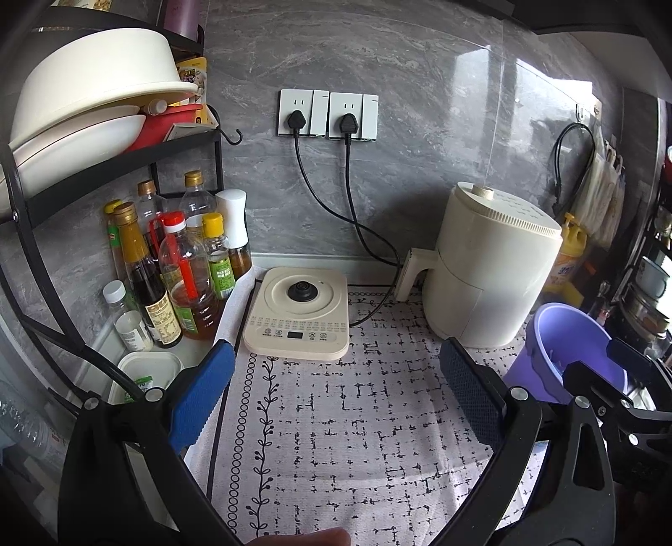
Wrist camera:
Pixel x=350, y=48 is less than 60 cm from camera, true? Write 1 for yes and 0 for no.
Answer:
1
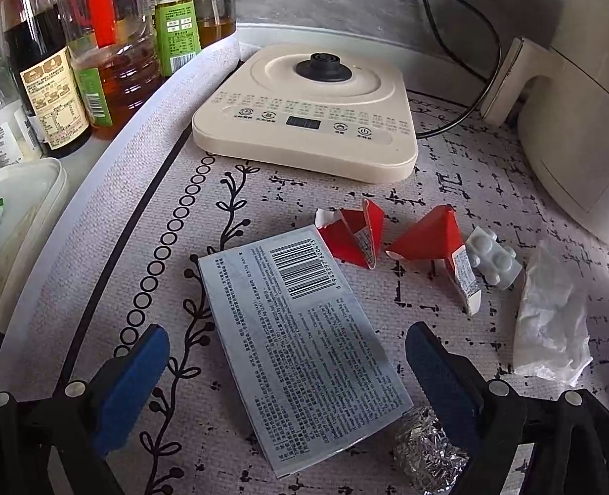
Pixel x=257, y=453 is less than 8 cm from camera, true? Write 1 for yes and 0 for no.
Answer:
0
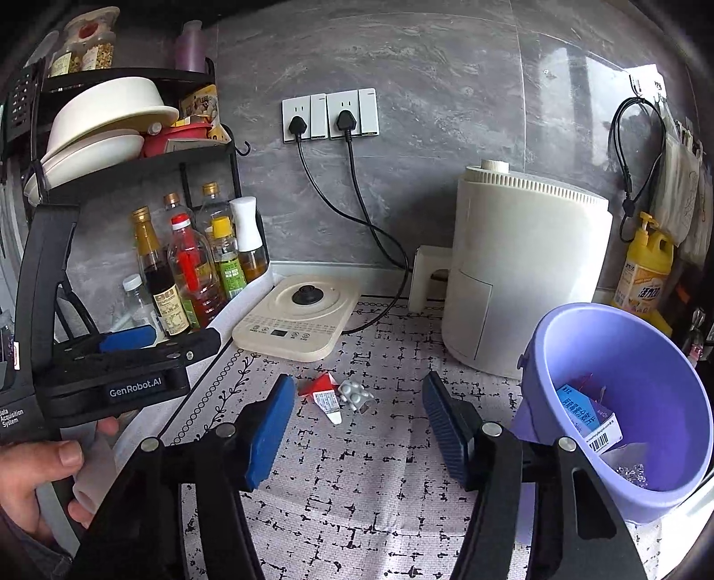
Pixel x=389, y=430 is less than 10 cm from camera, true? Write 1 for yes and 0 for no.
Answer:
0
